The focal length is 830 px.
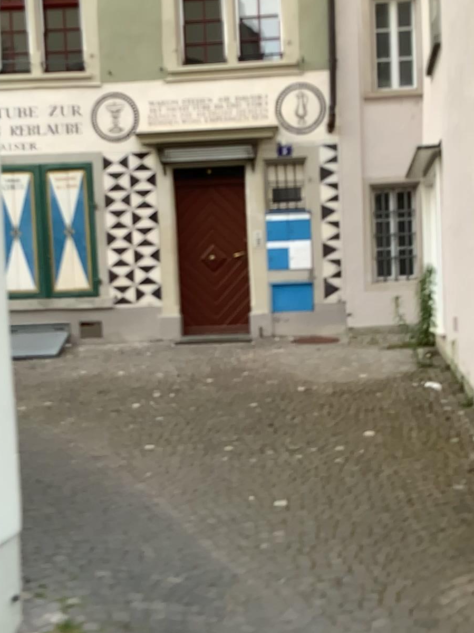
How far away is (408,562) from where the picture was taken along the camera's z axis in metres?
3.85

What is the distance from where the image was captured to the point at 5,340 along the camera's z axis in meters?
2.96

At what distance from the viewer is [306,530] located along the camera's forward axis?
430cm

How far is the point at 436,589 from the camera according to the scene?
3555mm

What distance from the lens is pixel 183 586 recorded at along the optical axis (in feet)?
11.9

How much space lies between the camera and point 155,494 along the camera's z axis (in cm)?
493

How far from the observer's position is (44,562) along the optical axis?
12.5ft
